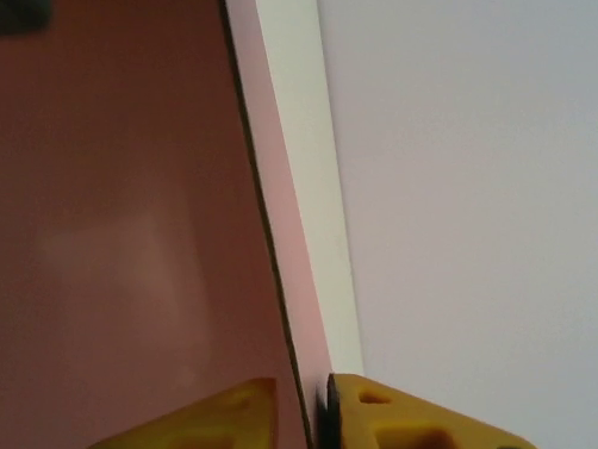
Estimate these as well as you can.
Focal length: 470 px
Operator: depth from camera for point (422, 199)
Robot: Approx. 403 millimeters.
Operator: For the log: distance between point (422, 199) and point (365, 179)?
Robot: Approx. 55 millimeters.
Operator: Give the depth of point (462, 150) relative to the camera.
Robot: Approx. 389 millimeters.
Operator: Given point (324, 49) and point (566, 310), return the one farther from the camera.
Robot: Point (324, 49).
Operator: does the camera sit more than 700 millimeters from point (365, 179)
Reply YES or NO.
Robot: NO.
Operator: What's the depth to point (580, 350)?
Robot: Approx. 352 millimeters.
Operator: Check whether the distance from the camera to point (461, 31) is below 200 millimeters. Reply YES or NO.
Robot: NO.
